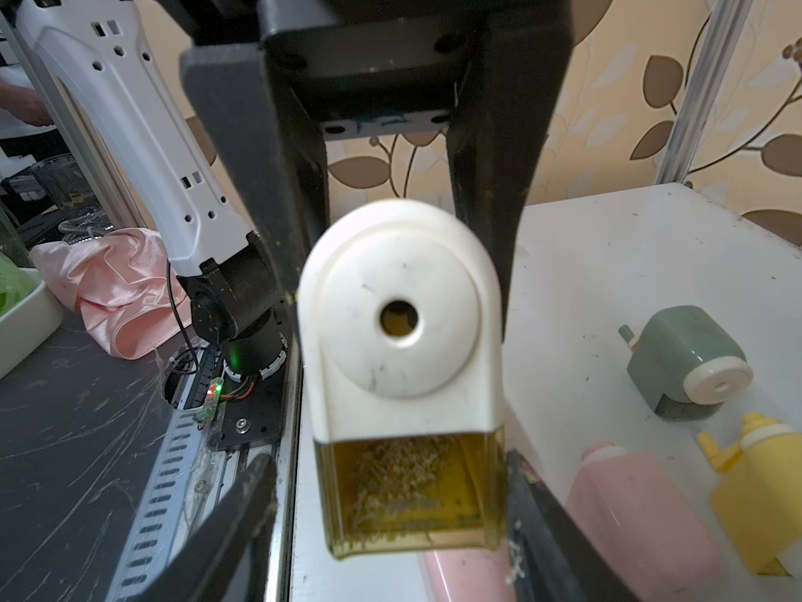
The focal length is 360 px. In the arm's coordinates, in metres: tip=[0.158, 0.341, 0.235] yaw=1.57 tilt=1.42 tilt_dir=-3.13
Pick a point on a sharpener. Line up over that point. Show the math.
Sharpener: at (399, 398)
Where the gripper would land: (391, 479)
Gap right in the image ≈ 0.004 m
Gap up in the image ≈ 0.004 m
Image right, in the arm's axes = (cos(yaw), sin(yaw)) = (cos(1.57), sin(1.57)) = (0.001, 1.000)
Image up, in the arm's axes = (-sin(yaw), cos(yaw)) = (-1.000, 0.001)
Move = gap right × image right + gap up × image up = 0.004 × (0.001, 1.000) + 0.004 × (-1.000, 0.001) = (-0.004, 0.004) m
Target = tip + move = (0.158, 0.341) + (-0.004, 0.004) = (0.154, 0.345) m
Distance to move = √((-0.004)² + 0.004²) = 0.006 m
Already lined up (within 0.02 m)? 0.006 < 0.02, so yes
